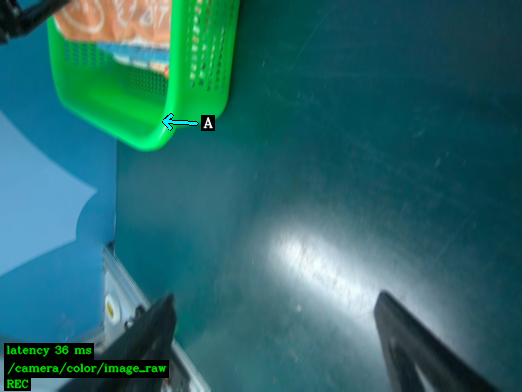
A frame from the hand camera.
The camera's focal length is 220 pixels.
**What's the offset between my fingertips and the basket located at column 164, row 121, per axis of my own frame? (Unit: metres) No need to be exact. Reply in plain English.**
In the end effector's own frame, reaching the basket located at column 164, row 121 takes a move of 0.09 m left, 0.05 m up and 0.13 m forward.

